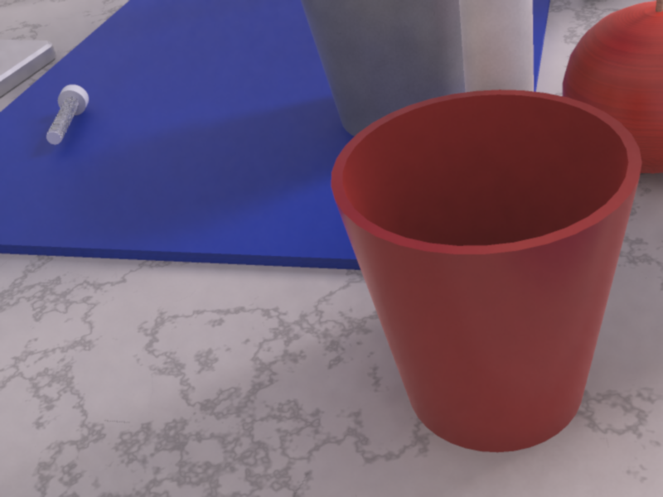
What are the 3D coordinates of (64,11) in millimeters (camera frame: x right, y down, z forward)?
(-204, -182, 620)

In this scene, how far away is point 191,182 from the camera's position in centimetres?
37.3

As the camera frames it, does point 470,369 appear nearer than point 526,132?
Yes

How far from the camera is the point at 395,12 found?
0.32 m

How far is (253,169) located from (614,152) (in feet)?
0.65

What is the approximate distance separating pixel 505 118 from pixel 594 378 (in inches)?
3.33

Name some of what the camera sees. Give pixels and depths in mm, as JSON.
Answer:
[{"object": "bolt", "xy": [70, 108], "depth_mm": 437}]

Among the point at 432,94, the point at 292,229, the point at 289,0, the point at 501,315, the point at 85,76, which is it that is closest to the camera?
the point at 501,315

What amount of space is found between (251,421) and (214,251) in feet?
0.29

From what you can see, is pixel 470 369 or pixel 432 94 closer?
pixel 470 369

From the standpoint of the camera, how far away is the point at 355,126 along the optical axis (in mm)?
375

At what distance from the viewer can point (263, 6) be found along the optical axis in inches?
21.38

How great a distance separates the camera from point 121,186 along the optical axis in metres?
0.38

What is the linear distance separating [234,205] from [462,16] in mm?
150

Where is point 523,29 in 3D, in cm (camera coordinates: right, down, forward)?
(5.4, -6.2, 22.9)

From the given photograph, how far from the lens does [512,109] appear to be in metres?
0.23

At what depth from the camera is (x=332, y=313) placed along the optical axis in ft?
0.96

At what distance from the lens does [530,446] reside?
23.3 centimetres
